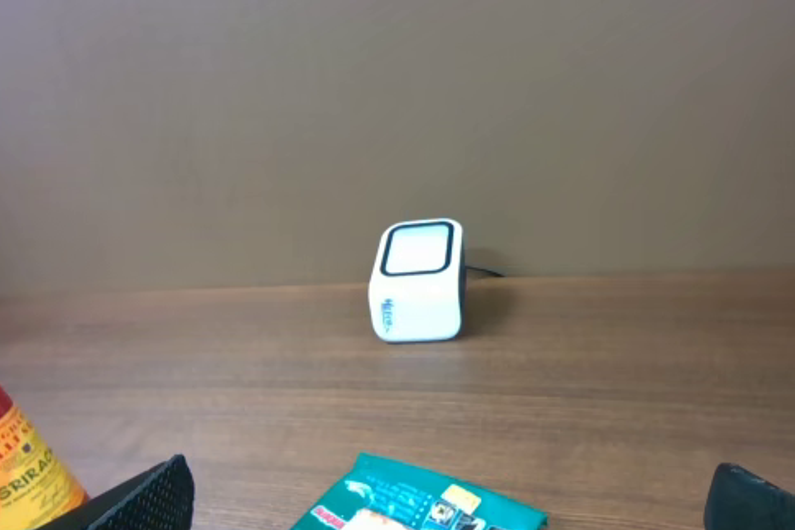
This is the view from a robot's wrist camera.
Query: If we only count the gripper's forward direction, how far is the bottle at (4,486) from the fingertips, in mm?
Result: 131 mm along the approach axis.
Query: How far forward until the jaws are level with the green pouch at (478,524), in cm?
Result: Around 14.3 cm forward.
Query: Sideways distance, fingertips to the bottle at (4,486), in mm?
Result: 229 mm to the left, more or less.
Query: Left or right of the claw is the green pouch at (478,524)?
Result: It's right for the green pouch at (478,524).
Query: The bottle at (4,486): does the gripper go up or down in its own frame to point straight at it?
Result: In the end effector's frame, pointing straight at the bottle at (4,486) requires the gripper to move down.
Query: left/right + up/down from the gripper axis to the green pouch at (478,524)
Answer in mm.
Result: It's 15 mm to the right and 167 mm down in the gripper's frame.
